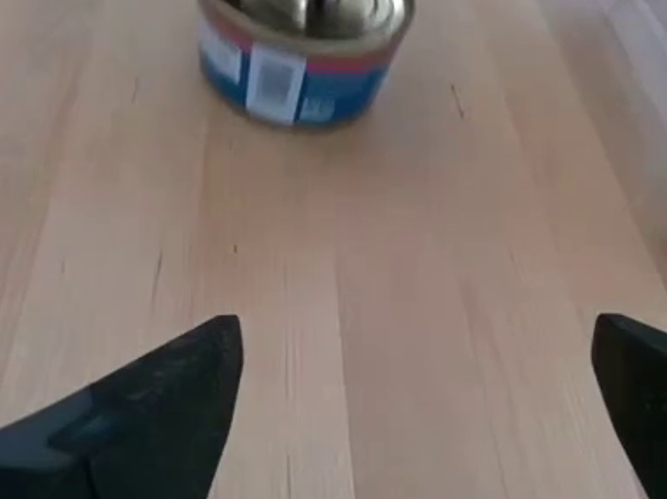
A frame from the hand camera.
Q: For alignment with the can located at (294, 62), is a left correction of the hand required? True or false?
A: True.
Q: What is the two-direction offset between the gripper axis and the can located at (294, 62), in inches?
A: left by 1.4; up by 1.9
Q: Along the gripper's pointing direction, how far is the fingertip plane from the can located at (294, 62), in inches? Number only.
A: 4.9
